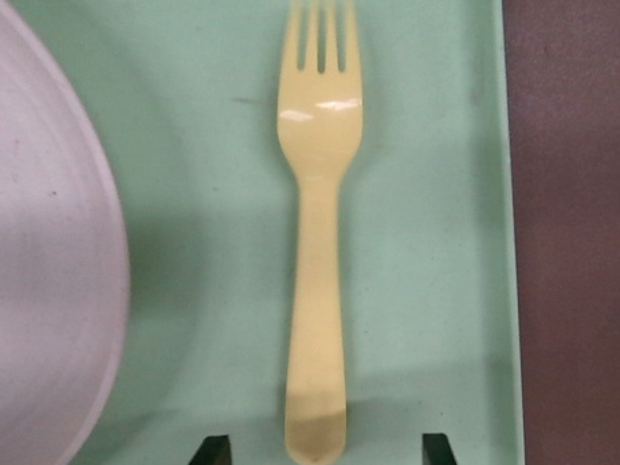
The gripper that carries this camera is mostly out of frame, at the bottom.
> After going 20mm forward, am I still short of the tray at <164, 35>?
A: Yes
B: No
B
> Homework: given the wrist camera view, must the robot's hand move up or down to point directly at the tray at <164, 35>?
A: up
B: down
A
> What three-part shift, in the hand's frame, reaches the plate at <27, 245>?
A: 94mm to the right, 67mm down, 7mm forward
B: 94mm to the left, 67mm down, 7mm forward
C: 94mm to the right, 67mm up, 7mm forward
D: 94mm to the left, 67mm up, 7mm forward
D
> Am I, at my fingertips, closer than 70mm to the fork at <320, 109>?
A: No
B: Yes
A
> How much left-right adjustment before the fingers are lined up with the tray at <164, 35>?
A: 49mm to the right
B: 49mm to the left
B
